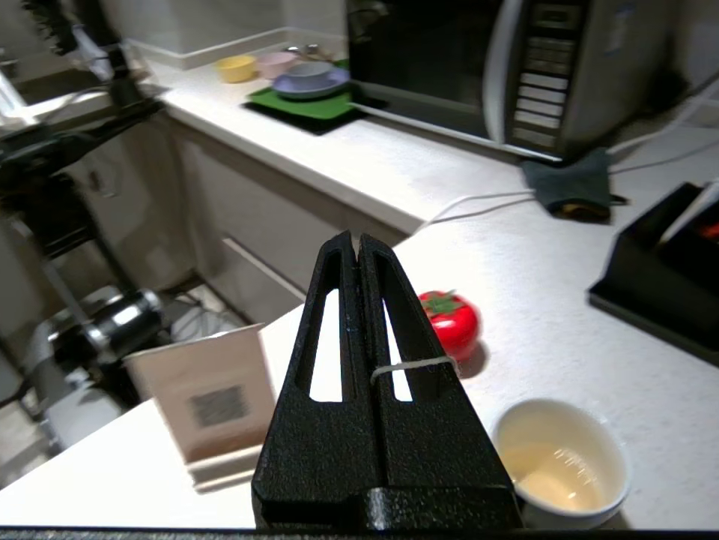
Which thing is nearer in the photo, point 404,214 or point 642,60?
point 404,214

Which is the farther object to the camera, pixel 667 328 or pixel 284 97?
pixel 284 97

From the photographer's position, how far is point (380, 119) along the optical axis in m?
1.052

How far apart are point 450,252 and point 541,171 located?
0.230m

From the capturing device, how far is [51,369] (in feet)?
4.315

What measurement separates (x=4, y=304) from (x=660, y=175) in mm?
1761

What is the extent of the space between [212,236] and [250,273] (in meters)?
0.211

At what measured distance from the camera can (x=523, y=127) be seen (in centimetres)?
80.9

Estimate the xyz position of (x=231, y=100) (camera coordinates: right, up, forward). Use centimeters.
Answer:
(-32.7, 43.2, 122.2)

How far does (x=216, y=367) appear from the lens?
0.376 metres

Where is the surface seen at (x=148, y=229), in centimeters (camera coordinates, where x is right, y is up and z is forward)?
(-72.1, 13.6, 160.4)

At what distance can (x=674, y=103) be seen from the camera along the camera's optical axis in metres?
0.950

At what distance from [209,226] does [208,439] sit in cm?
118.1

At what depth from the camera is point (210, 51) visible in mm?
1468

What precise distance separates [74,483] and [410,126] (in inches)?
33.73

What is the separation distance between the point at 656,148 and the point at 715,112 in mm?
158

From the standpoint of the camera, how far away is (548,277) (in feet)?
2.097

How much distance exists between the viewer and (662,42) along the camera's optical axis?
90.3cm

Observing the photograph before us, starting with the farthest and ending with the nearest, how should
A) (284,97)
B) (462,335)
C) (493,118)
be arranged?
(284,97), (493,118), (462,335)

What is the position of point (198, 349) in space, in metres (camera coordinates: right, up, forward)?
(-0.122, -0.060, 0.359)

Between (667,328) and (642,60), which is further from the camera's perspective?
(642,60)

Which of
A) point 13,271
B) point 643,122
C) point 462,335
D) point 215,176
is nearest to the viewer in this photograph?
point 462,335

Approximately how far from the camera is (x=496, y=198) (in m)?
0.787
